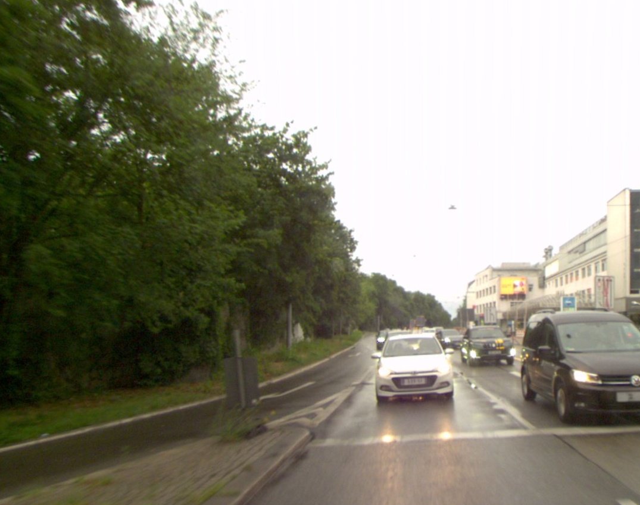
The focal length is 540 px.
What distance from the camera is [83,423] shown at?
12.1m

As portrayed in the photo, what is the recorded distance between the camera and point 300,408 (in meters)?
12.7

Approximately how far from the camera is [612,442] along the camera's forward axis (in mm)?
6585

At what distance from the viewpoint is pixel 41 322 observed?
13.7 metres

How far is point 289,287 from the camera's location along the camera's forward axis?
23306 mm

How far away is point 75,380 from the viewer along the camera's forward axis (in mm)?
17338

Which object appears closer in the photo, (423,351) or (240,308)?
(423,351)

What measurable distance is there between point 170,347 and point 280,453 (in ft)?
36.9

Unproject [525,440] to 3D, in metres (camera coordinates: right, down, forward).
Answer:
(2.93, 2.64, 7.02)

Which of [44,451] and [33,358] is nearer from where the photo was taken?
[44,451]

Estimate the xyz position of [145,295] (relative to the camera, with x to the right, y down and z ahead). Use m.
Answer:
(-4.07, 1.12, 14.03)

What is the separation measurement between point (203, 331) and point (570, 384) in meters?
11.9

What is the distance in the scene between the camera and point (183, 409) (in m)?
14.3

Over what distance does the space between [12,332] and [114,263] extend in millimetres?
2894

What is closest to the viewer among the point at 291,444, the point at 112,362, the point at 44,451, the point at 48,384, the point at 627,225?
the point at 291,444

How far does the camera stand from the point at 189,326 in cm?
1720

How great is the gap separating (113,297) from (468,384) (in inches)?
385

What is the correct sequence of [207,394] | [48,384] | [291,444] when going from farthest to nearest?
[207,394] → [48,384] → [291,444]

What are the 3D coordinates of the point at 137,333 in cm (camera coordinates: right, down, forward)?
(-537, 257, 1747)

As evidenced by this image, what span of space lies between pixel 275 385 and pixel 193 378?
2.79 m

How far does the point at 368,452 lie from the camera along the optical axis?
7.13 meters

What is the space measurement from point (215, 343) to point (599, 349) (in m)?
12.9

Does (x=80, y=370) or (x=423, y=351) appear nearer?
(x=423, y=351)
